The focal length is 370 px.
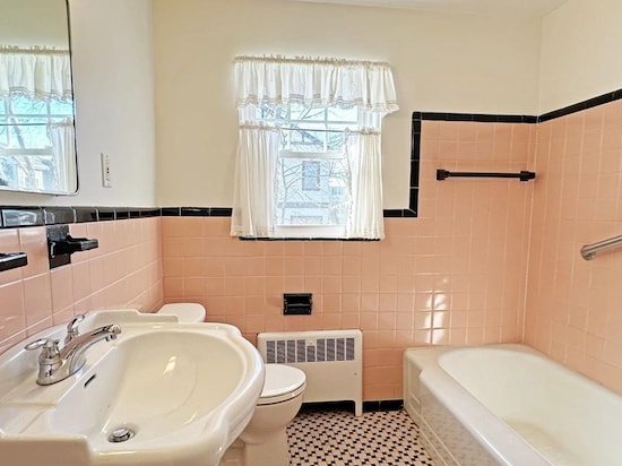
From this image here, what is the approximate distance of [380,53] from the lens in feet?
6.80

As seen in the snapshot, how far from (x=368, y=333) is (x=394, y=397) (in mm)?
441

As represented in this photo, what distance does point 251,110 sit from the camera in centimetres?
195

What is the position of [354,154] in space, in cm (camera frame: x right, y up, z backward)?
(24, 43, -204)

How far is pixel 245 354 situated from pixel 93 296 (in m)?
0.60

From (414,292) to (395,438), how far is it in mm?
791

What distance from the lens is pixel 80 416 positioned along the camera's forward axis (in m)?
0.75

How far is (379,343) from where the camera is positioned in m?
2.16

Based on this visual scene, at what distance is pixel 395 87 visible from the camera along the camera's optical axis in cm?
209

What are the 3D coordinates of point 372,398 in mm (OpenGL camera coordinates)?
(365, -991, -2178)

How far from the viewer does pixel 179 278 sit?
2000 millimetres

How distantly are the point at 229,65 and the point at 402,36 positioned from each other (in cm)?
97

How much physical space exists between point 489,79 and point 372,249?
1185 mm

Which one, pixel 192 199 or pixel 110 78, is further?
pixel 192 199

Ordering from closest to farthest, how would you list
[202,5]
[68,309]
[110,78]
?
[68,309]
[110,78]
[202,5]

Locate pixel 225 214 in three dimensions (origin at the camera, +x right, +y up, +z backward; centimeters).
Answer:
(-47, 10, -202)

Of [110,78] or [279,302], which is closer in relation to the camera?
[110,78]

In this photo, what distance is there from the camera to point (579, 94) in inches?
76.8

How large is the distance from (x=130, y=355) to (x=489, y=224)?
2008 millimetres

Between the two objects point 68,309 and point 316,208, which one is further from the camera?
point 316,208

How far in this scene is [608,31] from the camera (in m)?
1.80

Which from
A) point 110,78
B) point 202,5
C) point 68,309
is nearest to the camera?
point 68,309

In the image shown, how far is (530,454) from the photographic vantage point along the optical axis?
48.3 inches
